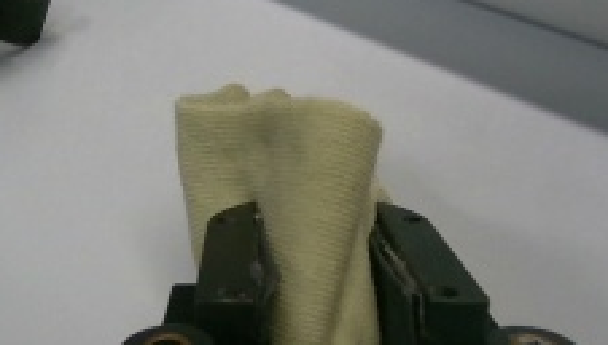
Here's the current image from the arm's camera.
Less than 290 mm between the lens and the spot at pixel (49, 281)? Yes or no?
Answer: yes
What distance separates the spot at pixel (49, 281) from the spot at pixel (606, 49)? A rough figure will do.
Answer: 180 mm
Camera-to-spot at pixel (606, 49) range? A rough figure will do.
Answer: 181 mm
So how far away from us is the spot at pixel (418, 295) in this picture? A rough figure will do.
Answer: 79 mm
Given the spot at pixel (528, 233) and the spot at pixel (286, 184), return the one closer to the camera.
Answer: the spot at pixel (286, 184)
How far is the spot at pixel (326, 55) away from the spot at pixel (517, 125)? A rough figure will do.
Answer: 68 mm
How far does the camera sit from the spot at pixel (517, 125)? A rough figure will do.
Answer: 172 mm
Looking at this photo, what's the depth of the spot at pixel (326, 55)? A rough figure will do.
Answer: 206 mm
